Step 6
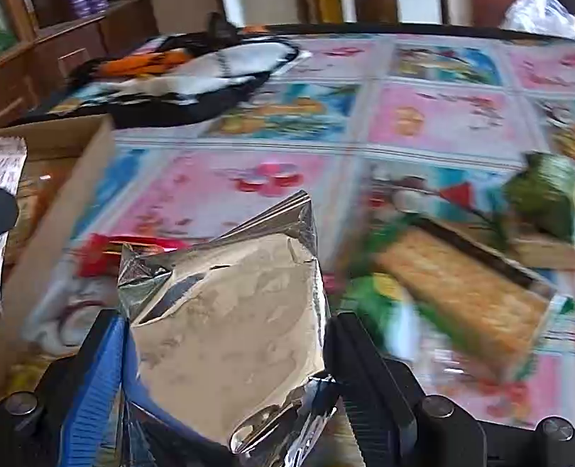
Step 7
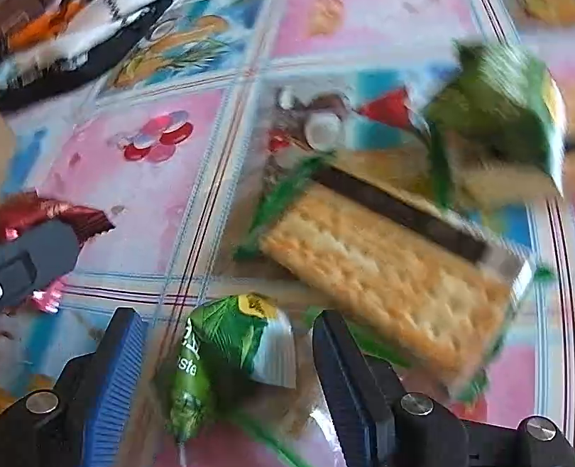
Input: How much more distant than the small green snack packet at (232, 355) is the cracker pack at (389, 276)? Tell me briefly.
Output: 24 millimetres more distance.
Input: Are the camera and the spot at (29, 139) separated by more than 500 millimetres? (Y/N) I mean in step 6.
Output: N
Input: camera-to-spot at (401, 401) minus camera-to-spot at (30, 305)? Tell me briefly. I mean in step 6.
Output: Around -141 millimetres, I think.
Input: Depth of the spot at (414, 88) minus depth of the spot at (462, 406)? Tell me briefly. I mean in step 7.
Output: The spot at (414, 88) is farther by 80 millimetres.
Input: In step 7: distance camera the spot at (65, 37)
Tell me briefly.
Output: 311 millimetres or so.
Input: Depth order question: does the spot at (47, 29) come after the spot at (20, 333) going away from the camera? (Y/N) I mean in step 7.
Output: Y
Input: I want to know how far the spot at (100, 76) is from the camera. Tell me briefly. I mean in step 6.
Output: That's 518 millimetres.
